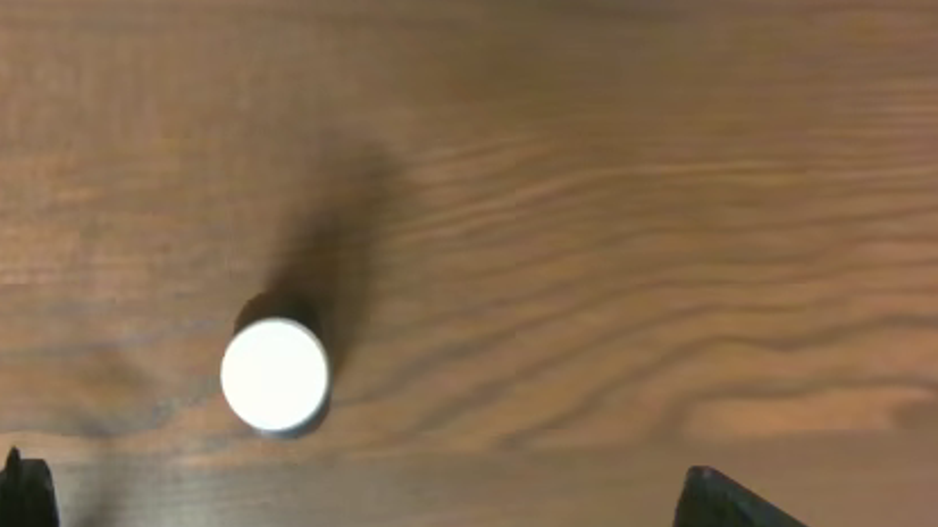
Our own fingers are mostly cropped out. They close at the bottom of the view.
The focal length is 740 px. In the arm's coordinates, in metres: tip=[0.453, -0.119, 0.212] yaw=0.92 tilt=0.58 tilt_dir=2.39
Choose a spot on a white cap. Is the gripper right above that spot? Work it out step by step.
White cap: pixel (275, 360)
Spot straight below the gripper: (331, 411)
Offset right in the picture ≈ -0.019 m
Offset up in the picture ≈ 0.021 m
Picture right, in the arm's axes = (cos(yaw), sin(yaw)) = (cos(0.92), sin(0.92)) = (0.606, 0.796)
Picture up, in the arm's axes = (-sin(yaw), cos(yaw)) = (-0.796, 0.606)
Move = offset right · picture right + offset up · picture up = -0.019 · (0.606, 0.796) + 0.021 · (-0.796, 0.606) = (-0.028, -0.002) m
Target = tip + move = (0.453, -0.119) + (-0.028, -0.002) = (0.425, -0.121) m
Length of the move = √((-0.028)² + (-0.002)²) = 0.028 m
Lined up (within 0.02 m)? 0.028 ≥ 0.02, so no
